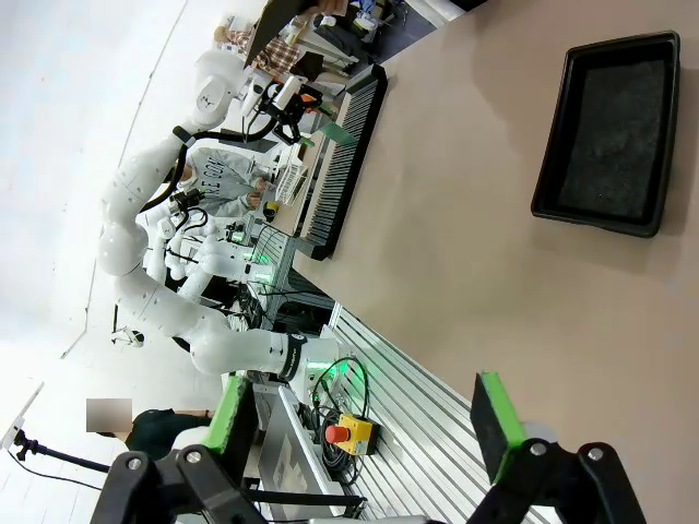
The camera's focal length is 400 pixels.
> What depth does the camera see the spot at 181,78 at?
approx. 442.3 centimetres
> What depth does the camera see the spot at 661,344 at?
approx. 22.2 centimetres
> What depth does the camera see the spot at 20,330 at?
approx. 377.9 centimetres
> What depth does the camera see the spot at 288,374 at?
approx. 101.9 centimetres
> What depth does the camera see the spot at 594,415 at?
approx. 25.9 centimetres
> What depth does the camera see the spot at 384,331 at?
approx. 60.2 centimetres
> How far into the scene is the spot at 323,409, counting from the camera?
approx. 102.0 centimetres
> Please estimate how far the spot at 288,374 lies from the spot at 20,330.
approx. 500.8 centimetres
